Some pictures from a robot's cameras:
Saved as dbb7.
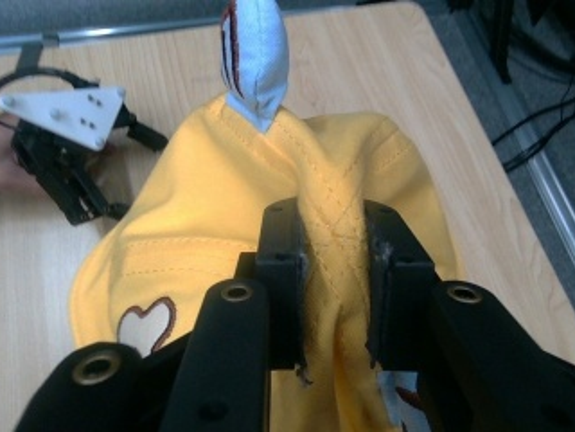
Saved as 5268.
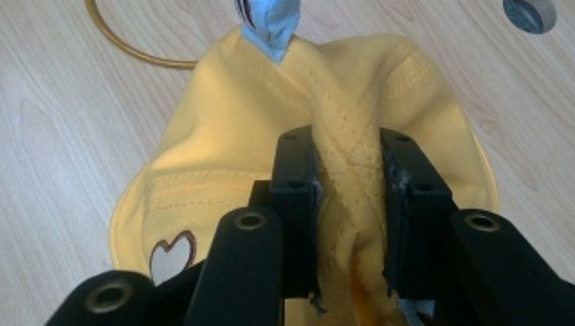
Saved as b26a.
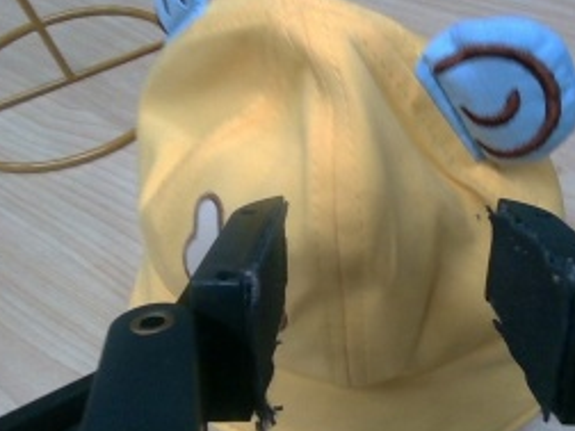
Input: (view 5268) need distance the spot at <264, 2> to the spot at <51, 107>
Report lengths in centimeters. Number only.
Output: 22.4
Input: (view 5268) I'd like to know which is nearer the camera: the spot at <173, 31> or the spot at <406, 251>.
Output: spot at <406, 251>
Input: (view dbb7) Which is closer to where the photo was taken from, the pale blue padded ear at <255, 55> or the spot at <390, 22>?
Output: pale blue padded ear at <255, 55>
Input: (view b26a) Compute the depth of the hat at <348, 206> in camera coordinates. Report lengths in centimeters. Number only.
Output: 12.3
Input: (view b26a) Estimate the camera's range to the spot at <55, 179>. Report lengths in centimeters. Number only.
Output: 29.6
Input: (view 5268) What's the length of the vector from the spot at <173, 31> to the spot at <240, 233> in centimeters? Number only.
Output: 26.4
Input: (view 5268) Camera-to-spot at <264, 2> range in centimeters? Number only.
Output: 11.4
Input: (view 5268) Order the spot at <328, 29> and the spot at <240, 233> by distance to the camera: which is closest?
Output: spot at <240, 233>
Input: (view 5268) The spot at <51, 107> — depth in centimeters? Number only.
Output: 27.4
